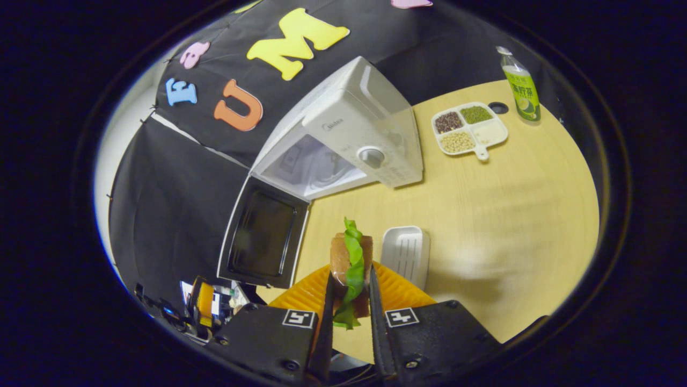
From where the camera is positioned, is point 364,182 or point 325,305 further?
point 364,182

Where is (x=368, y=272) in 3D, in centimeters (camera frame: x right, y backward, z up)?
(1.8, -11.8, -6.4)

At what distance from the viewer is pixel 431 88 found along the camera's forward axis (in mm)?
441

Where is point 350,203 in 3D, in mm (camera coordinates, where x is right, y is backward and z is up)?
(15, -451, -18)

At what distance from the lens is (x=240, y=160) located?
110.3 centimetres

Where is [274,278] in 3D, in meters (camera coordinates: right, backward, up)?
(-0.210, -0.429, -0.272)

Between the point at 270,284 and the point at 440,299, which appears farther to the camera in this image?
the point at 270,284

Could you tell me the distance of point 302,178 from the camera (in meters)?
0.58

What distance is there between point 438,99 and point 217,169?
1.36m

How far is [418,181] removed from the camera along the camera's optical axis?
0.31 metres

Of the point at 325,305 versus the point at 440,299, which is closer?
the point at 325,305

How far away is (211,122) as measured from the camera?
0.74m

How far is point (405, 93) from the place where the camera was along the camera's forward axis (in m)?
0.50

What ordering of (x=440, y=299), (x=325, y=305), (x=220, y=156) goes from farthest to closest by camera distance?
(x=220, y=156) > (x=440, y=299) > (x=325, y=305)

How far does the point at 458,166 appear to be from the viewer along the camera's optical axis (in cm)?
27.4

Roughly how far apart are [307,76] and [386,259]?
0.72 metres

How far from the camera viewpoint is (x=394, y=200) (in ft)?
1.17

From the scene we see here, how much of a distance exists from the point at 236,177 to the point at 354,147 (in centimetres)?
116.5

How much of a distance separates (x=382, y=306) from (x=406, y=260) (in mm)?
219

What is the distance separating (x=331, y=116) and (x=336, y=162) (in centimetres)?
29.5

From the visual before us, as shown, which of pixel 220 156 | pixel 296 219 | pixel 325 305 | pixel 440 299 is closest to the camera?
pixel 325 305

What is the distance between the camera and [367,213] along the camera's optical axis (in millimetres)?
397

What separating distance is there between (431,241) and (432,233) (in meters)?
0.01
